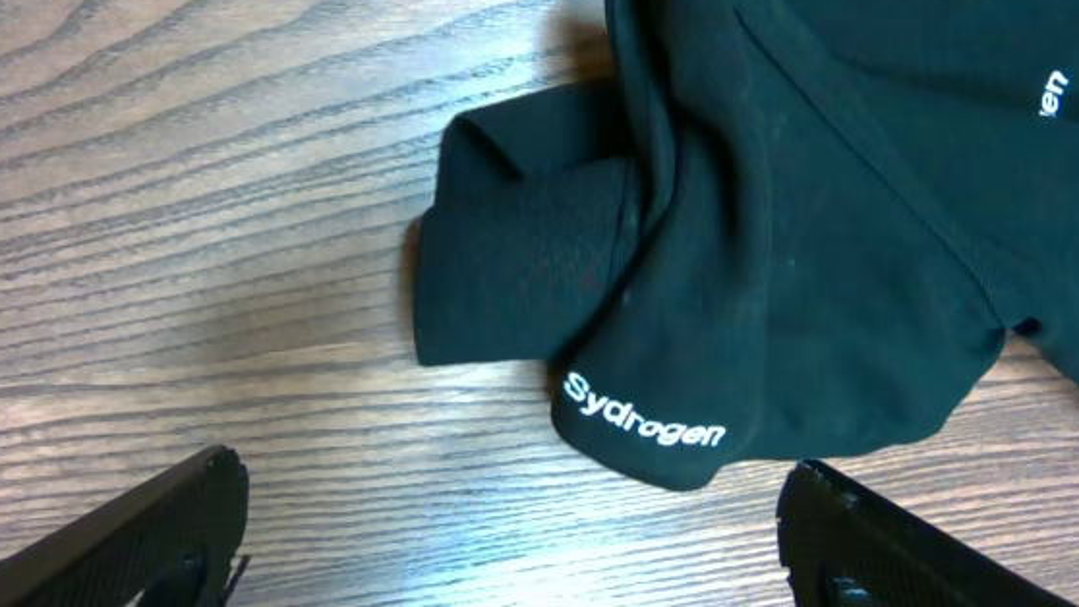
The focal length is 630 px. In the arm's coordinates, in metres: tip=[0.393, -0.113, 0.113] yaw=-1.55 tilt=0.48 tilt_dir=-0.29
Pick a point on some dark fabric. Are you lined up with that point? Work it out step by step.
Dark fabric: at (762, 227)
Going straight down, the gripper lands at: (463, 368)
Error right in the image ≈ 0.070 m
Error up in the image ≈ 0.043 m
Image right, in the arm's axes = (cos(yaw), sin(yaw)) = (cos(-1.55), sin(-1.55)) = (0.021, -1.000)
Image up, in the arm's axes = (-sin(yaw), cos(yaw)) = (1.000, 0.021)
Move = error right × image right + error up × image up = 0.070 × (0.021, -1.000) + 0.043 × (1.000, 0.021) = (0.044, -0.069) m
Target = tip + move = (0.393, -0.113) + (0.044, -0.069) = (0.437, -0.182) m
Length of the move = √(0.044² + (-0.069)²) = 0.082 m
Lined up (within 0.02 m)? 0.082 ≥ 0.02, so no
